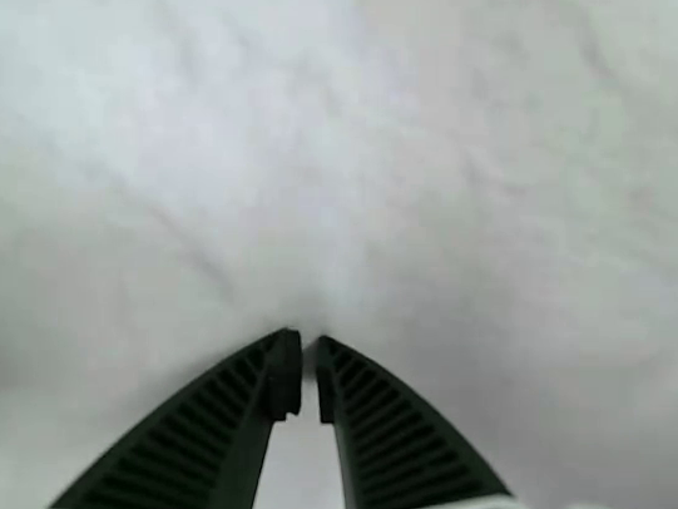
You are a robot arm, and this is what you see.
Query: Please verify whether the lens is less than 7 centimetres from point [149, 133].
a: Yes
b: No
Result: b
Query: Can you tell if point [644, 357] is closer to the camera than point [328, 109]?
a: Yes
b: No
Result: b
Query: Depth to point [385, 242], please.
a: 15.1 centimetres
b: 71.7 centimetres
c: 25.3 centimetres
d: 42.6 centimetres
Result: a
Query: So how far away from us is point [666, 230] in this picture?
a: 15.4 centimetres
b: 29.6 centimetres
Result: a
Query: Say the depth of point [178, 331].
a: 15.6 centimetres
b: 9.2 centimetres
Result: a
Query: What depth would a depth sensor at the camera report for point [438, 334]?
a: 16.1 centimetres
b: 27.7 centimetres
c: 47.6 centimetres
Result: a
